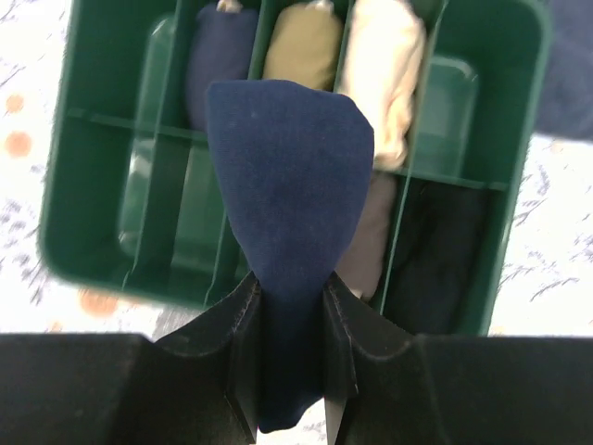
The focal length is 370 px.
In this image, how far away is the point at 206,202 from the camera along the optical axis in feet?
1.046

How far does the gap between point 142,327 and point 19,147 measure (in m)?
0.203

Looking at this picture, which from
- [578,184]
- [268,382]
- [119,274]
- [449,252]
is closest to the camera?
[268,382]

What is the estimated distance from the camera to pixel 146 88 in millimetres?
317

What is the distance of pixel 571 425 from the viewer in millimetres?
29

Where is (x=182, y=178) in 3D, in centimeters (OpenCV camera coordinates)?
(-9.8, -4.1, 31.3)

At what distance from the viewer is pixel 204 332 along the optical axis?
3.17 inches

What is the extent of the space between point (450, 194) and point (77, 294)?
0.334 meters

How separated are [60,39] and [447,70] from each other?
0.343 m

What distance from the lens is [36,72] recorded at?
0.331 meters

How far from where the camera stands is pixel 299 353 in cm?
12.0

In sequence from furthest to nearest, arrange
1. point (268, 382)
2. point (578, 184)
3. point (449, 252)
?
1. point (578, 184)
2. point (449, 252)
3. point (268, 382)

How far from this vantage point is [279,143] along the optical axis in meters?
0.118

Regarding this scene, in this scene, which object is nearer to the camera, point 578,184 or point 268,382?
point 268,382

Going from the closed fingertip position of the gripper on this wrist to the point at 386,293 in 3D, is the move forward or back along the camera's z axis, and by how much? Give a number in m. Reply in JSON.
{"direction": "forward", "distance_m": 0.112}

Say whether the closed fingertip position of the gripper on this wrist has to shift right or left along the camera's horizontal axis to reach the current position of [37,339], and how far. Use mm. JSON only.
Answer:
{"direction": "left", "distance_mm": 24}

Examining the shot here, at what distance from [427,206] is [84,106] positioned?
253 mm

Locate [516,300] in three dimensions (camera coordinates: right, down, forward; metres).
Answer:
(0.186, 0.063, 0.305)

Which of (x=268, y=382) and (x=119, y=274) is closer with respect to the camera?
(x=268, y=382)

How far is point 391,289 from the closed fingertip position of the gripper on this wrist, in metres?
0.133

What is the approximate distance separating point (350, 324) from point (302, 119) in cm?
6.9

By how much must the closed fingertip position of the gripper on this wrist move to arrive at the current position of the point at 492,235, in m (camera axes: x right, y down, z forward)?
(0.127, -0.014, 0.083)

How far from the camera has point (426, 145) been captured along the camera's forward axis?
0.988ft

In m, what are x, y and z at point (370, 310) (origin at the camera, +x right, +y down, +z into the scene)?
(0.019, 0.022, 0.097)

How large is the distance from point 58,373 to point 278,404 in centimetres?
10.1

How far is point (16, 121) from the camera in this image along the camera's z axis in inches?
13.19
